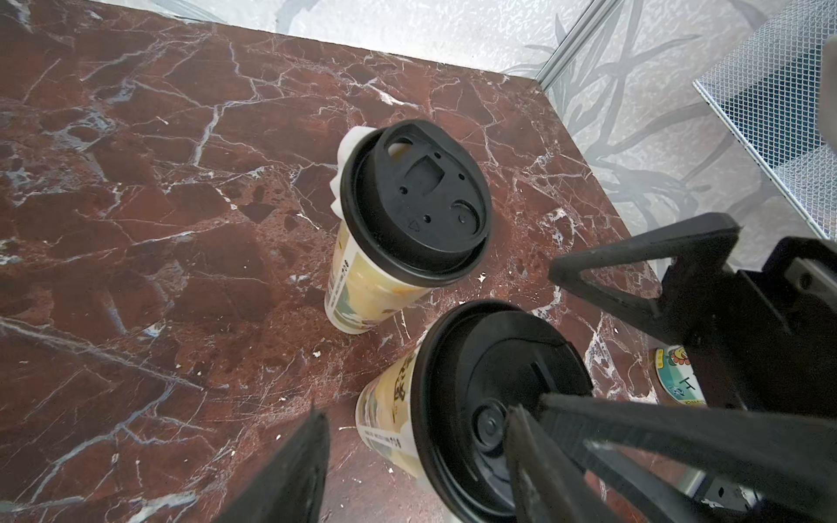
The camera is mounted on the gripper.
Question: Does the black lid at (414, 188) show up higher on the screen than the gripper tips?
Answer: yes

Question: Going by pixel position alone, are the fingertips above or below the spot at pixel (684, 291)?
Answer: below

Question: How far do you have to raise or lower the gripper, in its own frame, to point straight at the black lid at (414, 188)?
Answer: up 2.0 in

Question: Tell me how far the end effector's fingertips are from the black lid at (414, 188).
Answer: roughly 3.9 in

